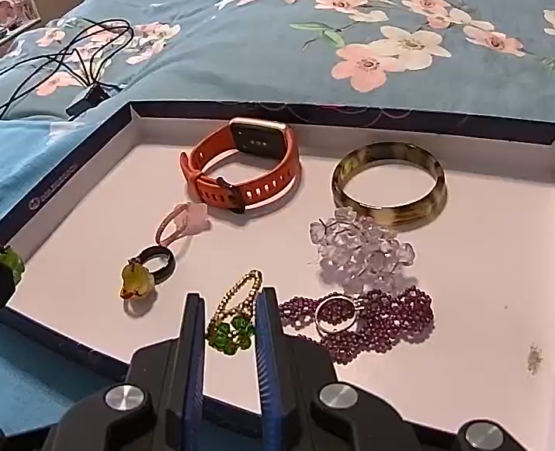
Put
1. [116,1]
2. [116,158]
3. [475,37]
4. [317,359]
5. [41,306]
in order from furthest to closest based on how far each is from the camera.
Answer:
[116,1], [475,37], [116,158], [41,306], [317,359]

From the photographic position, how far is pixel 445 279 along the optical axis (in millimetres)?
205

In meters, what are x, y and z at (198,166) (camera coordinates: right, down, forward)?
(-0.048, -0.036, 0.288)

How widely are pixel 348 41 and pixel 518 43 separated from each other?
0.781 feet

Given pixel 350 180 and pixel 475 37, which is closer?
pixel 350 180

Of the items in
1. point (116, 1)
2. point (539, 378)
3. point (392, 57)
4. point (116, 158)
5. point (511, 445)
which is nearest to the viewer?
point (511, 445)

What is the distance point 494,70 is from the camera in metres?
0.460

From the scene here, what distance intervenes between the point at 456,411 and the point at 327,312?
0.230 ft

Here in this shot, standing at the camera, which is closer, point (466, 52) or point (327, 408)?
point (327, 408)

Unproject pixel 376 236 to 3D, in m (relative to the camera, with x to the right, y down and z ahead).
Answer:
(0.043, 0.005, 0.208)

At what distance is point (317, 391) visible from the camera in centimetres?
8.4

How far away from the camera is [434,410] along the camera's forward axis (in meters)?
0.162

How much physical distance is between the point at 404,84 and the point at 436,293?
314 mm

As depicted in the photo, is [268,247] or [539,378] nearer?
[539,378]

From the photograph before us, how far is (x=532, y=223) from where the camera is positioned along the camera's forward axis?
216 mm

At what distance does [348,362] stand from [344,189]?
10.7 centimetres

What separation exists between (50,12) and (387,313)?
2.610m

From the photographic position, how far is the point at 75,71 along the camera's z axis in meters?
0.797

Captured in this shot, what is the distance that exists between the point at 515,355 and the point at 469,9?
0.653m

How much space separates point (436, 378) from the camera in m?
0.171

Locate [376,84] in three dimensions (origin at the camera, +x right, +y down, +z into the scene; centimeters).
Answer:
(10.3, -14.1, 46.3)

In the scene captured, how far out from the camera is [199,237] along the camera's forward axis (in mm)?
255

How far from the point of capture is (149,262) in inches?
9.74
